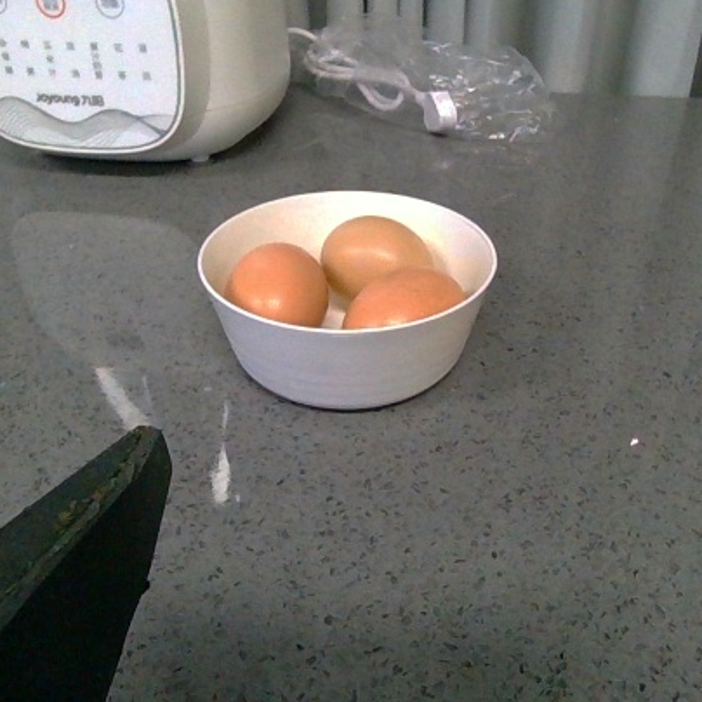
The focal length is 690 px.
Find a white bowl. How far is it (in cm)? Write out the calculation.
Location: (329, 367)
Opposite edges: (212, 300), (482, 300)
Span in the image = 482 - 212 = 270 px
Actual span ≈ 9.6 cm
Depth = focal length · actual span / span in the image = 690 · 9.6 / 270 = 24.5 cm
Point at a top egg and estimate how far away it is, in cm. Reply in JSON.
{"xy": [367, 249], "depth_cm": 29.3}
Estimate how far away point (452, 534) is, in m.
0.21
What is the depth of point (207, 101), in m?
0.44
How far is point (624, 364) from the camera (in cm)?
29.3
